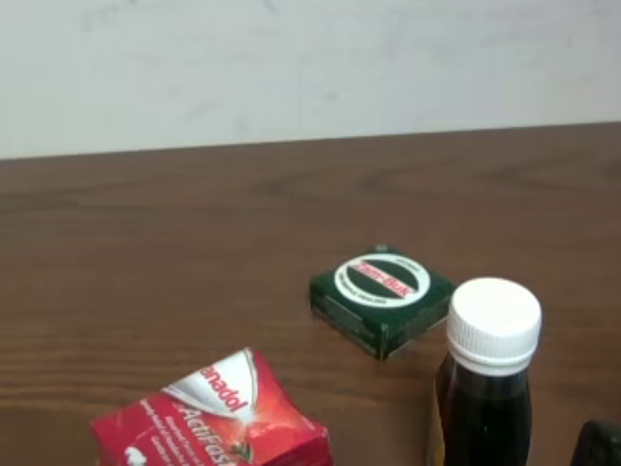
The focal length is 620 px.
**Question:** On which side of the white ribbed cap seen at (493, 309), right or left as the camera sees it, should a brace go so it doesn't tip when the gripper pushes it sideways?
**Answer:** right

**Question:** Looking from the bottom of the picture upward, is the small dark bottle seen at (479, 432) seen later than the white ribbed cap seen at (493, 309)?
**Answer:** no

**Question:** In the camera's view, which way, left or right, should the small dark bottle seen at (479, 432) be pushed to move it toward the gripper?
**Answer:** left

**Question:** Suppose the image is cut in two down the middle and only the right piece is saved. Is the white ribbed cap seen at (493, 309) in the saved piece?
**Answer:** yes

